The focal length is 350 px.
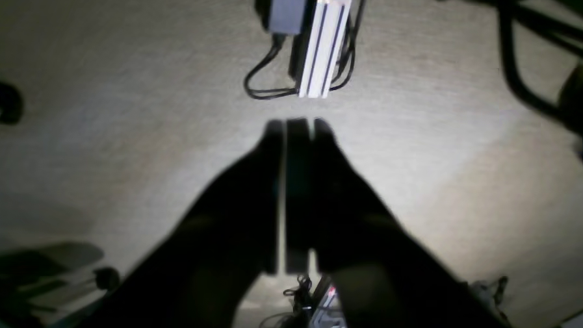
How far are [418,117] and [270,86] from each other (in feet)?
1.20

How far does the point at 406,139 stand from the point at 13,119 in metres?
0.87

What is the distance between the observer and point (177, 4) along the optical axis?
0.62 meters

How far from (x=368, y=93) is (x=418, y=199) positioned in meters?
0.44

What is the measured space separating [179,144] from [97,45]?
0.25 m

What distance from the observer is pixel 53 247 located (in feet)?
3.31

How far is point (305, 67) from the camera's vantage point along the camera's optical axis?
0.66m

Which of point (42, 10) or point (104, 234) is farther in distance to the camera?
point (104, 234)

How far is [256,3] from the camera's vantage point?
63.0 centimetres

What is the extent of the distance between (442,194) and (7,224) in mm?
1212

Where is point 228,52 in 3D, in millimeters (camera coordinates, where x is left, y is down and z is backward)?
(119, -210, -683)

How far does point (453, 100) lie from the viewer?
2.706ft

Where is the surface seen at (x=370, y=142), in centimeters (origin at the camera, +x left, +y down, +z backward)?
(-20.0, -5.3, -88.7)

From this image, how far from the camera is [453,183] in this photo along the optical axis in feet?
3.40

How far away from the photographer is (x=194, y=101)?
2.451 feet

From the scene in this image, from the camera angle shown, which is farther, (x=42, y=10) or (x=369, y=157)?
(x=369, y=157)

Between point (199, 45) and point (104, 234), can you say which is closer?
point (199, 45)

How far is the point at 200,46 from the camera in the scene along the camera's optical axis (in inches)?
26.37

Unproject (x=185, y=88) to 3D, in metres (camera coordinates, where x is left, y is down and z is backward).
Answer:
(0.212, -0.152, -0.721)

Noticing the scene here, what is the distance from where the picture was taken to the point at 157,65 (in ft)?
2.25

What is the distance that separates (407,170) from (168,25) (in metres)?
0.68
